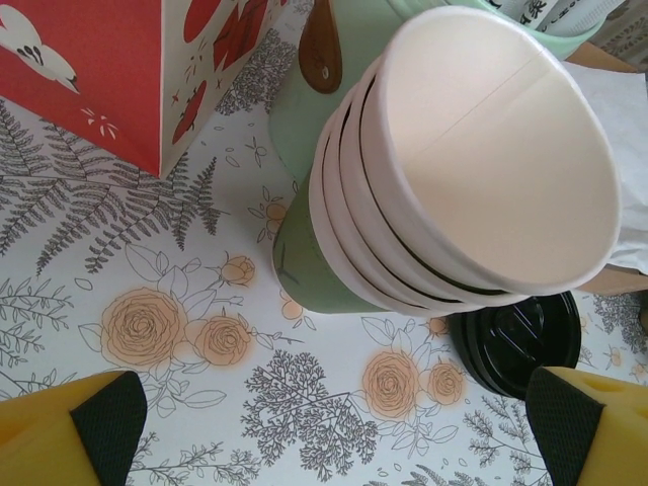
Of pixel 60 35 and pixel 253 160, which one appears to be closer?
pixel 60 35

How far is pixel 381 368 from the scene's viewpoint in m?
0.245

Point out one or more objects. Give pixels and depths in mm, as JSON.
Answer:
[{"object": "flat black lid", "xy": [516, 339], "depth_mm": 265}]

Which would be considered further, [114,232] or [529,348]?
[529,348]

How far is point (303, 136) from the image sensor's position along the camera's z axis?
22.4 centimetres

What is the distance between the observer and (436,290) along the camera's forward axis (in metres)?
0.115

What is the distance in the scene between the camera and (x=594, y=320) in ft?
1.086

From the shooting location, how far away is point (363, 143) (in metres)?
0.104

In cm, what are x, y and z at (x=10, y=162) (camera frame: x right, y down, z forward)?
(-16.1, -4.1, 19.9)

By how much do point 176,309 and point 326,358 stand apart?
90 millimetres

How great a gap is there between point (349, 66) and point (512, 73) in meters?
0.069

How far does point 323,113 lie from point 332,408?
0.535ft

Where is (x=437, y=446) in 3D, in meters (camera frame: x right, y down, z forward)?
(0.069, 0.127, 0.246)

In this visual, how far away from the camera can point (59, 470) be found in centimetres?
6.7

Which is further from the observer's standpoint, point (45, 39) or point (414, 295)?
point (45, 39)

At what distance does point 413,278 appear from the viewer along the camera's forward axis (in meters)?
0.114

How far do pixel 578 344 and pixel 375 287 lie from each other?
209 mm

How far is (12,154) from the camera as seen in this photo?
200 millimetres
